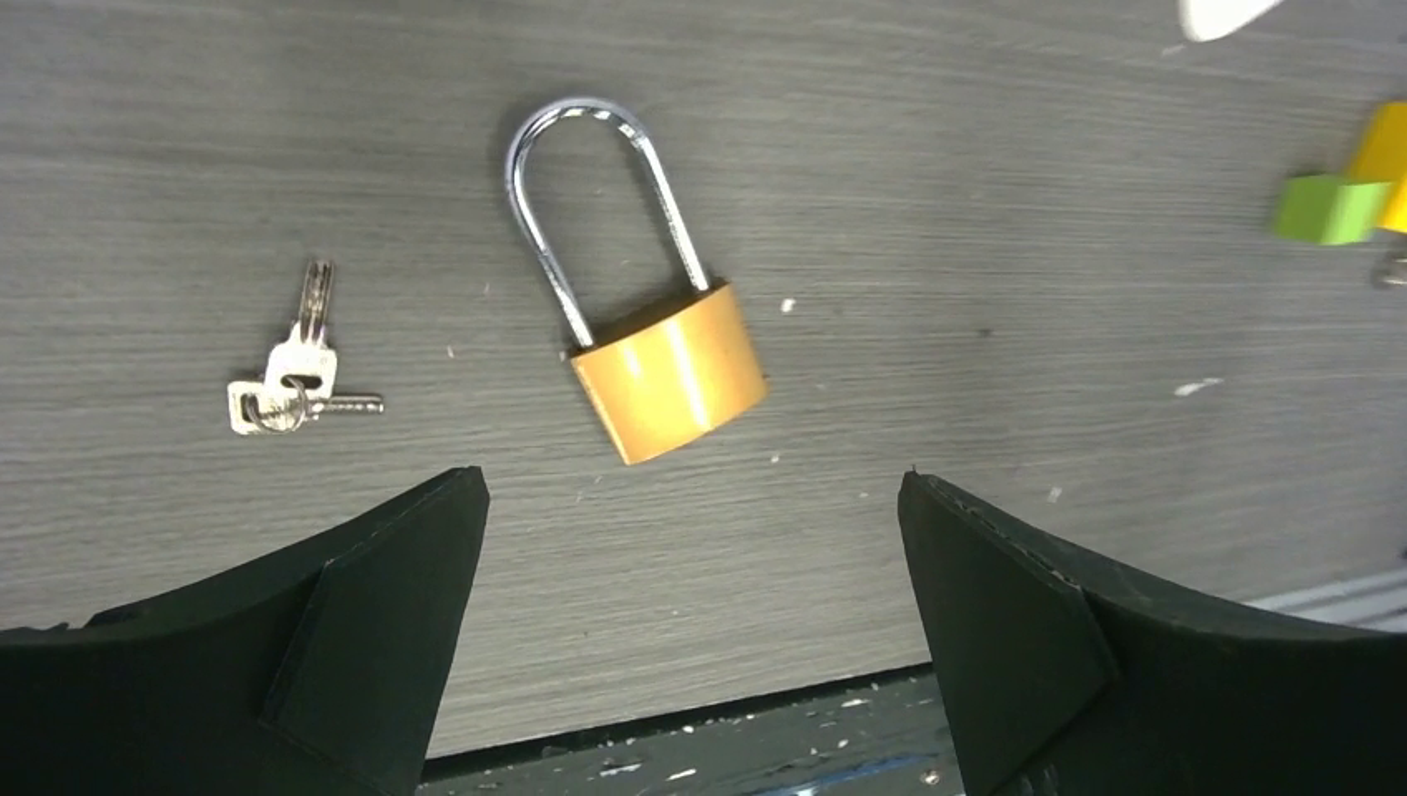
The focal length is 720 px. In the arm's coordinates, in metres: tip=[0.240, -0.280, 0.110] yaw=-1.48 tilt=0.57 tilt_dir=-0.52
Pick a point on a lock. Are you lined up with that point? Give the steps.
Lock: pixel (671, 377)
Going straight down, the gripper lands at: (597, 353)
Error right in the picture ≈ 0.022 m
Error up in the picture ≈ -0.009 m
Picture right, in the arm's axes = (cos(yaw), sin(yaw)) = (cos(-1.48), sin(-1.48)) = (0.091, -0.996)
Picture up, in the arm's axes = (-sin(yaw), cos(yaw)) = (0.996, 0.091)
Move = error right * picture right + error up * picture up = 0.022 * (0.091, -0.996) + (-0.009) * (0.996, 0.091) = (-0.007, -0.023) m
Target = tip + move = (0.240, -0.280) + (-0.007, -0.023) = (0.233, -0.303) m
Length of the move = sqrt((-0.007)^2 + (-0.023)^2) = 0.024 m
Lined up (within 0.02 m)? 0.024 >= 0.02, so no
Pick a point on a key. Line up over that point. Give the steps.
Key: pixel (301, 357)
Going straight down, the gripper lands at: (597, 353)
Error right in the picture ≈ -0.083 m
Error up in the picture ≈ 0.004 m
Picture right, in the arm's axes = (cos(yaw), sin(yaw)) = (cos(-1.48), sin(-1.48)) = (0.091, -0.996)
Picture up, in the arm's axes = (-sin(yaw), cos(yaw)) = (0.996, 0.091)
Move = error right * picture right + error up * picture up = -0.083 * (0.091, -0.996) + 0.004 * (0.996, 0.091) = (-0.004, 0.083) m
Target = tip + move = (0.240, -0.280) + (-0.004, 0.083) = (0.236, -0.197) m
Length of the move = sqrt((-0.004)^2 + 0.083^2) = 0.083 m
Lined up to begin with (within 0.02 m)? 0.083 >= 0.02, so no
